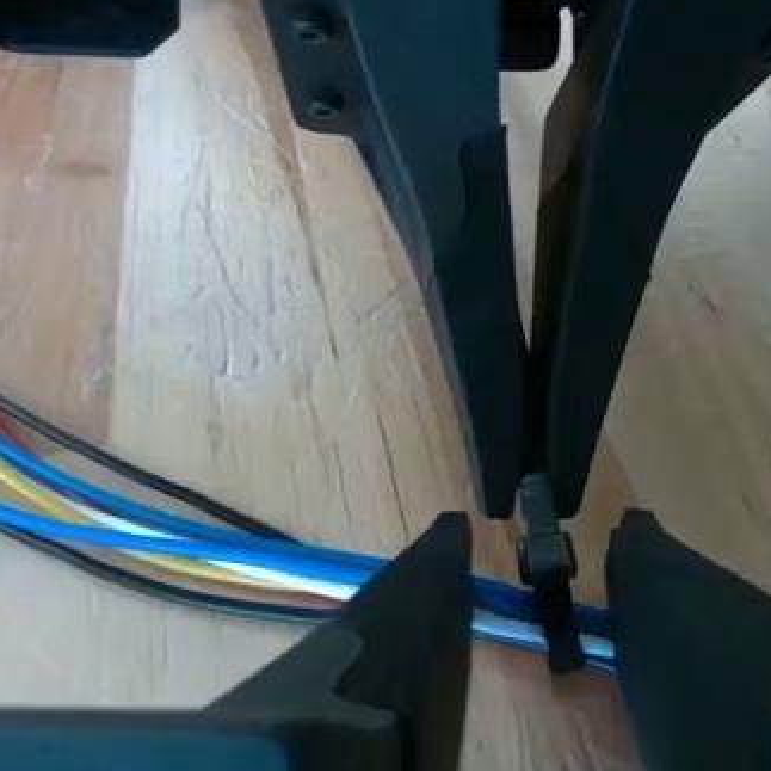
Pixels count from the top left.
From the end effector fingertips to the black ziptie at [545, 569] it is 0.6 centimetres.
